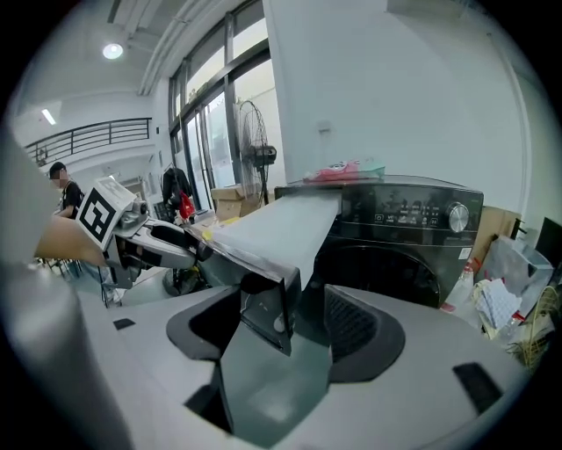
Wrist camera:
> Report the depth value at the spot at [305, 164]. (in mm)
approx. 1045 mm
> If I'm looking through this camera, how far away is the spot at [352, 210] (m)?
approx. 0.296 m
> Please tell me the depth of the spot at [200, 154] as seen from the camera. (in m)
approx. 2.118 m
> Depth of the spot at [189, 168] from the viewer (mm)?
approx. 2505 mm
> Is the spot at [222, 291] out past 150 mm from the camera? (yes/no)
no
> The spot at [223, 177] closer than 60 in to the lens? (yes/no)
no
